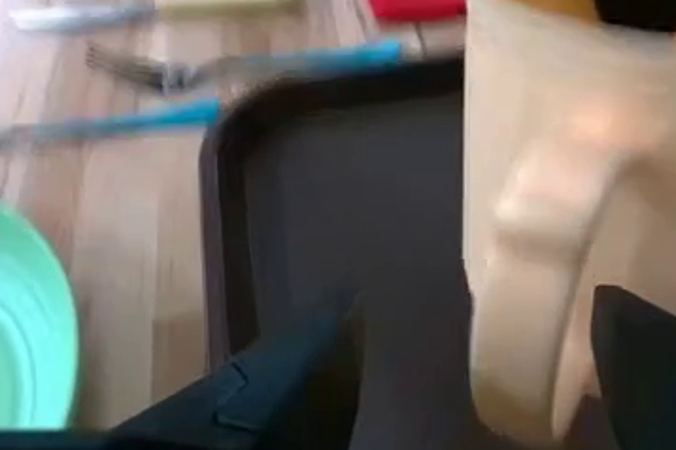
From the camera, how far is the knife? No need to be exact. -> 46 cm
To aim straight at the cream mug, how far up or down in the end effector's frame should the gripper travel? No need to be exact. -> up by 3 cm
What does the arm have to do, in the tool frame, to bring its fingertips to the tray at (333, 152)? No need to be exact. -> left by 7 cm; down by 4 cm; forward by 27 cm
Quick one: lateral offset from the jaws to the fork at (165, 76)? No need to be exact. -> left by 19 cm
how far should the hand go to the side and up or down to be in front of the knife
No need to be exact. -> left by 19 cm; up by 5 cm
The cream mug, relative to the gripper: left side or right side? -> right
